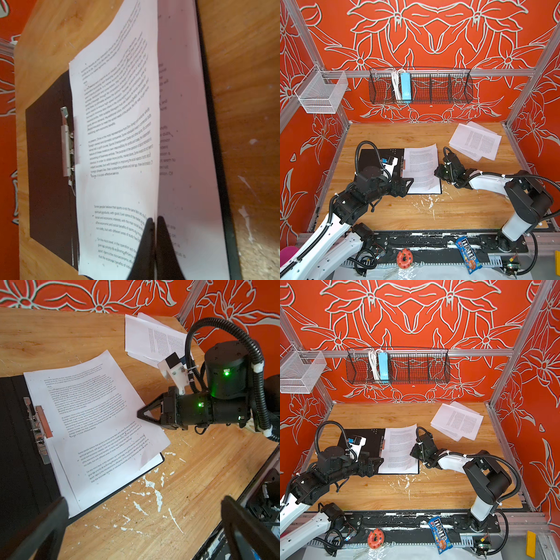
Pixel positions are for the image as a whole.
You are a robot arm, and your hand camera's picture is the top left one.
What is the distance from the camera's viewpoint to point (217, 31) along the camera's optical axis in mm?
112

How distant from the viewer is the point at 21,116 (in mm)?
502

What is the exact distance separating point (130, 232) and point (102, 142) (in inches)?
4.03

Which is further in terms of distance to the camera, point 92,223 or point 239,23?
point 92,223

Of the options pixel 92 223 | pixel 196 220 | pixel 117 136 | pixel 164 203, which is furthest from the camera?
pixel 92 223

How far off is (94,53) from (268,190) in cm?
24.2

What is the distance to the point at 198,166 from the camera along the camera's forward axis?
12.0 cm

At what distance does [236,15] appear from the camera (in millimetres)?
103

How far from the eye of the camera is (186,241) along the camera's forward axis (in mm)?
127

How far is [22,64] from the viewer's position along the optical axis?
49.9cm

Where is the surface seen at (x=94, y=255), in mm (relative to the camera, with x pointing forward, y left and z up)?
(217, 57, -141)

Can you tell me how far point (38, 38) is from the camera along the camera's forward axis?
1.319 ft

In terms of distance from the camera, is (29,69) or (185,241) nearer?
(185,241)

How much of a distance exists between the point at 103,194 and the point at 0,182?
52.6cm

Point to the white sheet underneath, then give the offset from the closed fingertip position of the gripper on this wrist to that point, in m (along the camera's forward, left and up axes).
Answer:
(184, 145), offset (0.033, -0.029, 0.044)

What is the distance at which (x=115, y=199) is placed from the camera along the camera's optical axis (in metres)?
0.19

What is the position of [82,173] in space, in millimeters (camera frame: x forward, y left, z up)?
(238, 81, -45)

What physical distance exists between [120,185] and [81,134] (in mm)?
102
